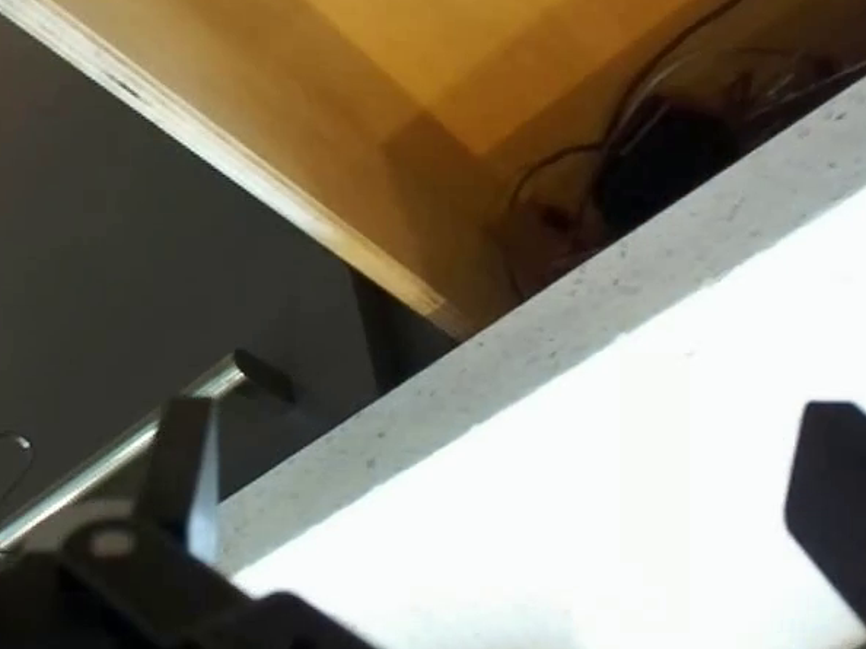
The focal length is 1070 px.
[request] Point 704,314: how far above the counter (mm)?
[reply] 0 millimetres
